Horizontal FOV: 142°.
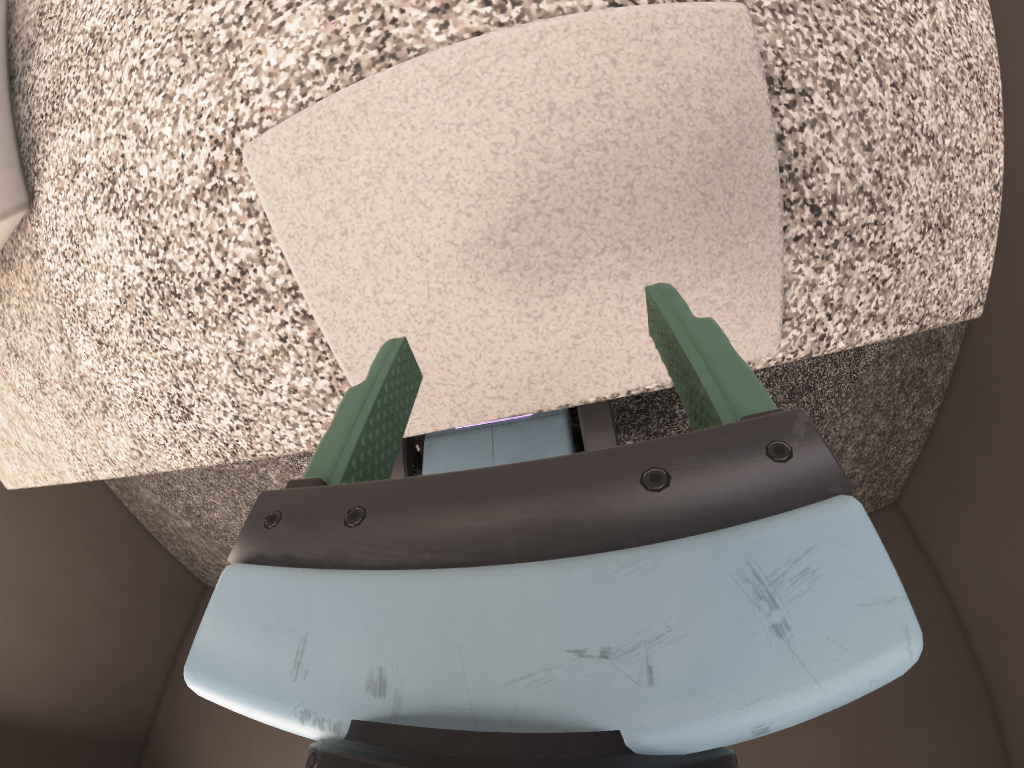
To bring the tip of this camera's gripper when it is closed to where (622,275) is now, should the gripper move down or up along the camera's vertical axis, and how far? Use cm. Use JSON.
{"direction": "up", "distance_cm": 3.4}

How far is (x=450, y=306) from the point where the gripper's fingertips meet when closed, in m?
0.067

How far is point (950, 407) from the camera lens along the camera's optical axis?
1.055 meters

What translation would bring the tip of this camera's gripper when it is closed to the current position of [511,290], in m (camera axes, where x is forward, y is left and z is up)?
(0.047, 0.006, 0.027)

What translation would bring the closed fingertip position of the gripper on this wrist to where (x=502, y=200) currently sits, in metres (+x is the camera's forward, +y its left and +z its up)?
(0.022, 0.010, 0.064)

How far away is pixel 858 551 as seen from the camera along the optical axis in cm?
3.7

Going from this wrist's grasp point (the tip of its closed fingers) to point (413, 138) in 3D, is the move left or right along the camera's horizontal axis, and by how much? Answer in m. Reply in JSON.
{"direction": "left", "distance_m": 0.049}

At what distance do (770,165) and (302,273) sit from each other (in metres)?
0.244

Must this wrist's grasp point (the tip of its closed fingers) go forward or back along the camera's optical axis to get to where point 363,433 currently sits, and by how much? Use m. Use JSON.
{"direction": "back", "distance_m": 0.040}

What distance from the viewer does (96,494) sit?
4.943ft

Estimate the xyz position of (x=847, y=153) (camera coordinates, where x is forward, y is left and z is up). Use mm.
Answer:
(151, -187, 129)

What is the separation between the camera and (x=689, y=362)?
0.099 meters

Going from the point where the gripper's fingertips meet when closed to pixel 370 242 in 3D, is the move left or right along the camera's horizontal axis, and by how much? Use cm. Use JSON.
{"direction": "left", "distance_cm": 7.4}

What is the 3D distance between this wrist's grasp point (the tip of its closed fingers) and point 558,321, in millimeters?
60

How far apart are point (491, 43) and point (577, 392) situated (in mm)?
184

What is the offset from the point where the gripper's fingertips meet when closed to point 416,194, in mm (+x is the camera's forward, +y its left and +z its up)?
(21, 49, 68)

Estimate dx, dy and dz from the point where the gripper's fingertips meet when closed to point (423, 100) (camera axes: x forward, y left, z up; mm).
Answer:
(-4, 44, 104)

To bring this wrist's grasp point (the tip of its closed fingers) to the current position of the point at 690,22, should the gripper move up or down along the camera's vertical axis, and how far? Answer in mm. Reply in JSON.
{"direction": "up", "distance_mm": 139}

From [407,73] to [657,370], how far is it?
197 millimetres

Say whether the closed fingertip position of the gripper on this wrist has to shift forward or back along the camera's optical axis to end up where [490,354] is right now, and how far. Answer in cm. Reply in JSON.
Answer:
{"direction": "forward", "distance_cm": 6.8}
